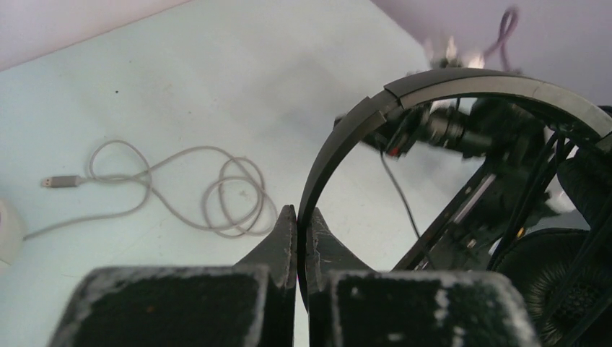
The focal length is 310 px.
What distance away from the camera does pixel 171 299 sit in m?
0.03

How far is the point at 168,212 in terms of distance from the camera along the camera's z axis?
1.627 ft

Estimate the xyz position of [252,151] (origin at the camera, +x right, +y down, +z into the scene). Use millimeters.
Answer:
(-103, -42, 572)

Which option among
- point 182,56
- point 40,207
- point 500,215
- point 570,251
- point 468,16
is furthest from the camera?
point 468,16

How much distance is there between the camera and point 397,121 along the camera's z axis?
397 mm

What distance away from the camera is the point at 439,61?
13.28 inches

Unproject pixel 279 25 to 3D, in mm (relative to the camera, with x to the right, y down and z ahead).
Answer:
(-67, -345, 719)

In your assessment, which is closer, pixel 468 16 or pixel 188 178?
pixel 188 178

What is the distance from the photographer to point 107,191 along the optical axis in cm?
48.8

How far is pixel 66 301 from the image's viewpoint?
0.42 meters

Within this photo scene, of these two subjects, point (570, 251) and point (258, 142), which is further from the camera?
point (258, 142)

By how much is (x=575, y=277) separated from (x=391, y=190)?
476 mm

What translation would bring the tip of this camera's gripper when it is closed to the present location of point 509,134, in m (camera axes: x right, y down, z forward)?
(0.245, -0.066, 0.222)

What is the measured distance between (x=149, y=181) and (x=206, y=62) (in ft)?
0.90

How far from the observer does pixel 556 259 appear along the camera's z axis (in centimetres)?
13.9

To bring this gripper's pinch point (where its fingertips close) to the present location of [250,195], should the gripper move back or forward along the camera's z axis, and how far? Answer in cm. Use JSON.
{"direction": "forward", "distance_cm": 38.7}

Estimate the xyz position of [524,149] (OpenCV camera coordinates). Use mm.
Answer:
(273, -31, 388)

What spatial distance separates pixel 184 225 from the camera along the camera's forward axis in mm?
493

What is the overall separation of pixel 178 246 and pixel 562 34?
0.82 m

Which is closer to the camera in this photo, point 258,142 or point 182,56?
point 258,142

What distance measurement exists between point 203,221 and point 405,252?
0.35 meters

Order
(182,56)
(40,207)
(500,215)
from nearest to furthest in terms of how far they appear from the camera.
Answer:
1. (40,207)
2. (500,215)
3. (182,56)

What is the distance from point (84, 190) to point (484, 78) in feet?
1.85

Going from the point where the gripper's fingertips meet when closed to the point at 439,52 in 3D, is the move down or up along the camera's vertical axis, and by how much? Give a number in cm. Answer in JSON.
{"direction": "up", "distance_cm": 15.2}

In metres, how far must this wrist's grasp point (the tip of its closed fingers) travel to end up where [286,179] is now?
0.42

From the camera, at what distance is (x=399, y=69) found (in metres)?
0.74

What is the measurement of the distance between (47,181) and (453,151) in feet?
1.97
